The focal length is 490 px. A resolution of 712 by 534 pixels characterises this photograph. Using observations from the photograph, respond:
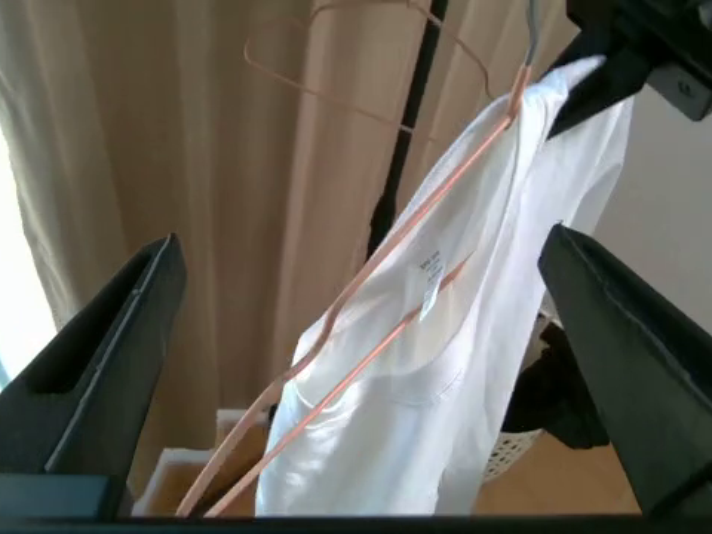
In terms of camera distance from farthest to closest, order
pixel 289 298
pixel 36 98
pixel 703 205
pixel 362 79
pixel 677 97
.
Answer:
1. pixel 703 205
2. pixel 289 298
3. pixel 362 79
4. pixel 36 98
5. pixel 677 97

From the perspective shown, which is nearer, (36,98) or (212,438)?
(36,98)

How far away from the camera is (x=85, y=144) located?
1.929ft

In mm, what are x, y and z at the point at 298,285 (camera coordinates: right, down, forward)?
(-121, 38, 1004)

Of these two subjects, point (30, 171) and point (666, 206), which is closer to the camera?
point (30, 171)

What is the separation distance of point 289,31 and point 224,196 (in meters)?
0.262

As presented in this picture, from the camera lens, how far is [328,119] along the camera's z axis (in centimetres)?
77.7

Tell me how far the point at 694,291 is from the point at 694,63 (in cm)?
131.7

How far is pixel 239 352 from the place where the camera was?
3.445 ft

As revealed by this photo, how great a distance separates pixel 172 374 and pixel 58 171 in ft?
1.658

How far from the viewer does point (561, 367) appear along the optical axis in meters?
1.198

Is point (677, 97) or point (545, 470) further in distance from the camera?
point (545, 470)

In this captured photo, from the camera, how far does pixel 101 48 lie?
537 mm

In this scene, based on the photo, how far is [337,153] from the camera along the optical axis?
0.831 metres

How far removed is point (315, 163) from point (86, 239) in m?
0.377

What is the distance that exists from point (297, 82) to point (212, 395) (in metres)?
0.706

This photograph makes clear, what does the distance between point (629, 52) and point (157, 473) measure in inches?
48.63

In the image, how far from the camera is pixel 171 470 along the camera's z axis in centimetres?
116.2

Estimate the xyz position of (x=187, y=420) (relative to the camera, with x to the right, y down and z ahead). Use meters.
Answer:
(-0.385, 0.350, 1.076)

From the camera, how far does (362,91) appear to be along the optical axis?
0.785 metres

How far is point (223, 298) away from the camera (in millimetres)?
911

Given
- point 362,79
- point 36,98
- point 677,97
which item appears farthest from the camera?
point 362,79

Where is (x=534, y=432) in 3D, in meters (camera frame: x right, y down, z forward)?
(0.404, 0.377, 1.116)
